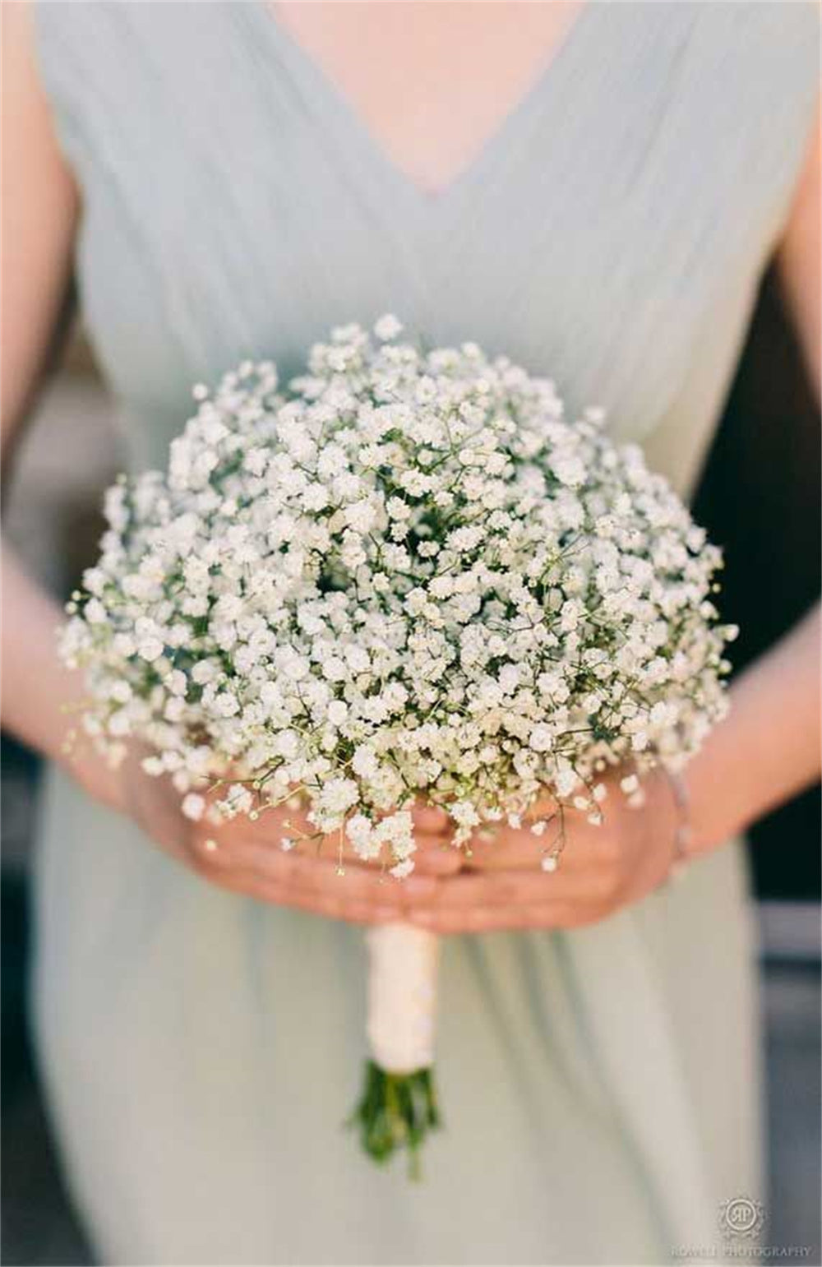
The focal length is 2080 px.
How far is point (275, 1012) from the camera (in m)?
1.070
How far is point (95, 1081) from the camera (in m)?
1.090
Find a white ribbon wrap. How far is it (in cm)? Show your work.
Pixel: (402, 996)
Edge pixels: (402, 924), (403, 1072)
Span in pixels = sqrt((403 - 402)^2 + (1072 - 924)^2) = 148 px
Actual span ≈ 6.7 cm
Depth = focal length * actual span / span in pixels = 2080 * 6.7 / 148 = 94.2 cm
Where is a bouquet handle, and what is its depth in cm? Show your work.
Pixel: (399, 1043)
Edge pixels: (404, 924), (412, 1175)
Span in pixels = sqrt((412 - 404)^2 + (1175 - 924)^2) = 251 px
Actual span ≈ 11.4 cm
Depth = focal length * actual span / span in pixels = 2080 * 11.4 / 251 = 94.5 cm
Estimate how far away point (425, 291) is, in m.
0.953
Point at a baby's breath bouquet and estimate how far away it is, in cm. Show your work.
Pixel: (398, 627)
Edge pixels: (196, 393), (594, 817)
Span in pixels = sqrt((594 - 196)^2 + (817 - 393)^2) = 582 px
Actual span ≈ 23.0 cm
Depth = focal length * actual span / span in pixels = 2080 * 23.0 / 582 = 82.2 cm
